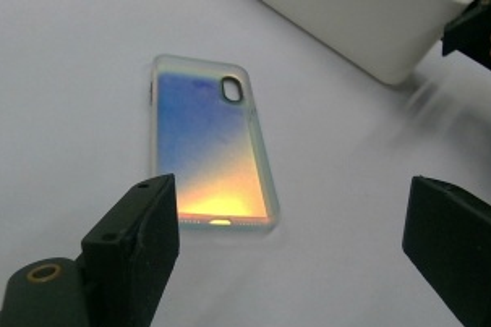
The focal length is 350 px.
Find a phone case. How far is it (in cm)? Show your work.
Position in the image: (206, 141)
Endpoints: (152, 143), (260, 140)
Size in pixels = sqrt((260 - 152)**2 + (143 - 140)**2) = 108 px
Real size ~ 7.6 cm
Distance from the camera = focal length * real size / size in pixels = 350 * 7.6 / 108 = 24.6 cm
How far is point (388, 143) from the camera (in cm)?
30.3
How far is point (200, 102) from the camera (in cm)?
25.8
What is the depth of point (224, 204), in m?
0.210
